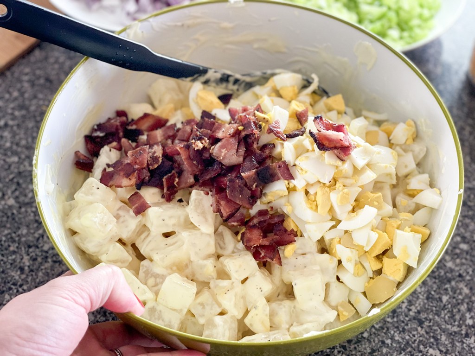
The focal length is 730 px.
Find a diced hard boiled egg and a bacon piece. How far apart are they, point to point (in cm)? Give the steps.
Diced hard boiled egg: at (316, 166), depth ≈ 43.6 cm
Bacon piece: at (332, 137), depth ≈ 43.3 cm
Offset in the image plane ≈ 1.9 cm
Depth offset = 43.6 − 43.3 = 0.3 cm
Straight-line distance = √(offset in the image plane² + depth offset²) = √(1.9² + 0.3²) = 1.9 cm
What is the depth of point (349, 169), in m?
0.44
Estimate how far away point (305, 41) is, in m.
0.51
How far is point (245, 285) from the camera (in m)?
0.43
